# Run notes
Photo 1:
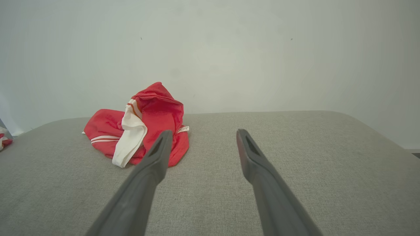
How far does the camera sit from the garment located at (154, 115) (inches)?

12.7

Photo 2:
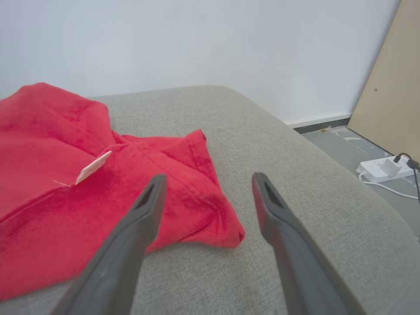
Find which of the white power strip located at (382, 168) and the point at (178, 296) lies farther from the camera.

white power strip located at (382, 168)

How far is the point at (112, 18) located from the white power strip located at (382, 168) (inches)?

38.9

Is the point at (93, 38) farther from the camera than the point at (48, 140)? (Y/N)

Y

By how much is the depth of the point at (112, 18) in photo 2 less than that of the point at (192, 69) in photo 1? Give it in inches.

5.7

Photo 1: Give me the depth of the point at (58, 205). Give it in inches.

8.7

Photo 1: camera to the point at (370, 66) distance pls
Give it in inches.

21.8

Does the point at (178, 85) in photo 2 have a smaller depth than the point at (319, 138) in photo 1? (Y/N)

N

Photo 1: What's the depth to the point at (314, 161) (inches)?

10.4

